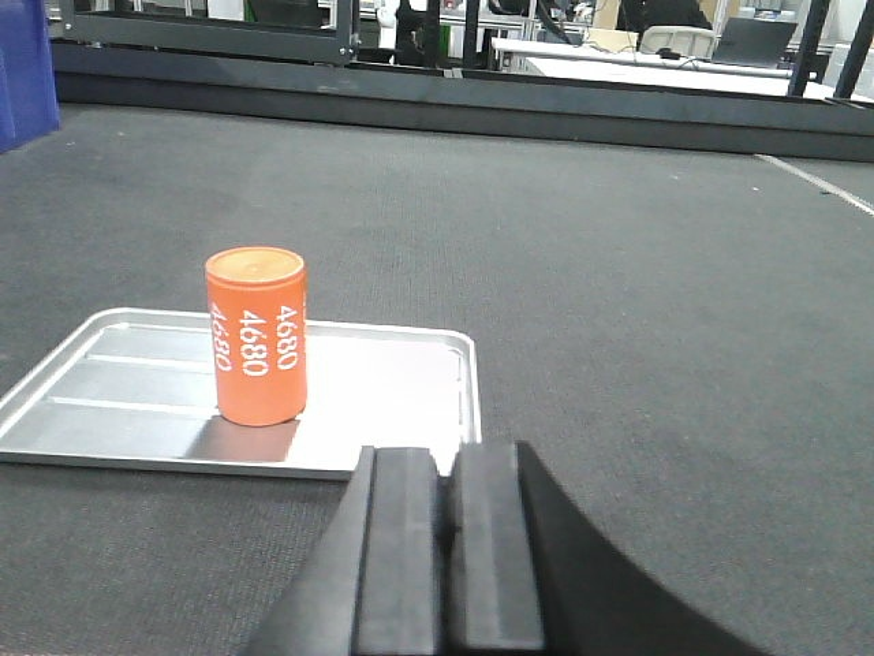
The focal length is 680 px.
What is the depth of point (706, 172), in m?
0.921
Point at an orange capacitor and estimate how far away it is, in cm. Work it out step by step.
Position in the image: (256, 335)
Edges: (255, 246), (257, 426)
Size in pixels = √((257 − 255)² + (426 − 246)²) = 180 px
Physical size ≈ 9.0 cm
Depth = focal length × physical size / size in pixels = 680 × 9.0 / 180 = 34.0 cm
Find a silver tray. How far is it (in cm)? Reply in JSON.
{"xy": [398, 412], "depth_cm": 36.1}
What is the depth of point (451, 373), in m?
0.404
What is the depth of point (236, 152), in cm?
81.9
